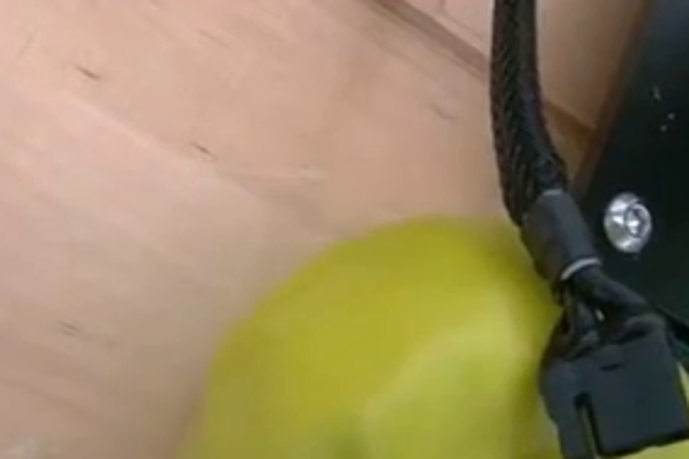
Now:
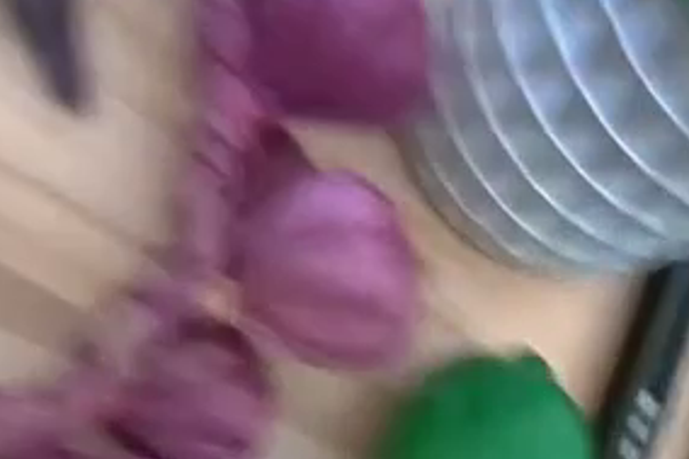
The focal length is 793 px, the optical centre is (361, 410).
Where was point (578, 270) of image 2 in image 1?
out of view
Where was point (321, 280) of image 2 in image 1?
out of view
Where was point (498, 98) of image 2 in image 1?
out of view
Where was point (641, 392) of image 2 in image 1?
out of view
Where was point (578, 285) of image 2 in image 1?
out of view
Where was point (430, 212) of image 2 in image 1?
out of view
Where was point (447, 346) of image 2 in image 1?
out of view
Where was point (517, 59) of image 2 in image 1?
out of view
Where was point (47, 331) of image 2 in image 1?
out of view
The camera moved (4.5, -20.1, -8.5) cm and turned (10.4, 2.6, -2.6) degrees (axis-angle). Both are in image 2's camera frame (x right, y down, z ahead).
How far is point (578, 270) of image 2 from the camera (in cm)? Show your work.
Same point in image 1: out of view, so can't triangulate
Estimated depth ≈ 26.9 cm
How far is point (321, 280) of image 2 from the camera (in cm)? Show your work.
Same point in image 1: out of view, so can't triangulate
Estimated depth ≈ 19.1 cm
